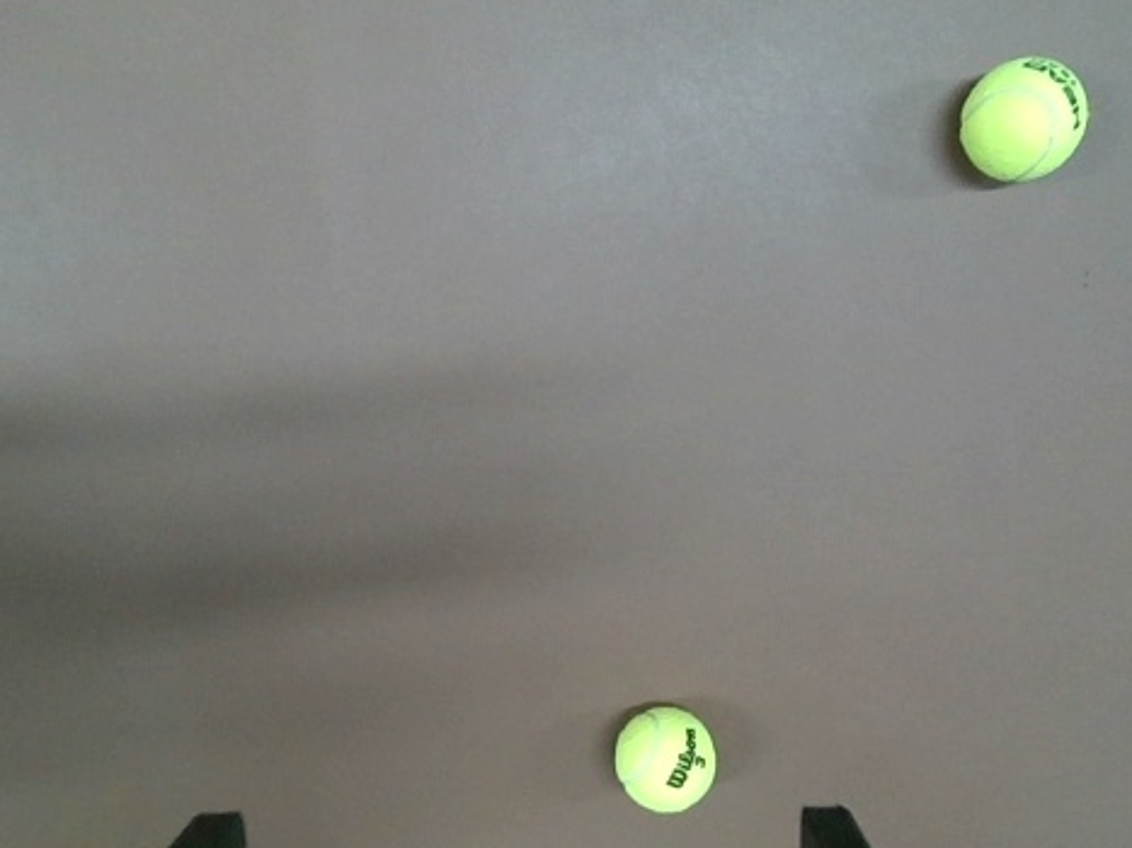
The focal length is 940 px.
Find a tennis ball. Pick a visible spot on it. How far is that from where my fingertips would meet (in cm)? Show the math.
Where the fingertips would meet: at (525, 822), depth ≈ 16.4 cm
Tennis ball: at (1026, 112), depth ≈ 50.5 cm
Forward = object depth − fingertip depth = 50.5 − 16.4 = 34.1 cm
Right of the fingertips ≈ 24.9 cm
Down from the fingertips ≈ -26.0 cm
Total distance = √(forward² + right² + down²) = √(34.1² + 24.9² + (-26.0)²) = 49.6 cm
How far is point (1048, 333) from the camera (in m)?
0.595
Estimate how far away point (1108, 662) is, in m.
0.656
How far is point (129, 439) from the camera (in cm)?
59.8
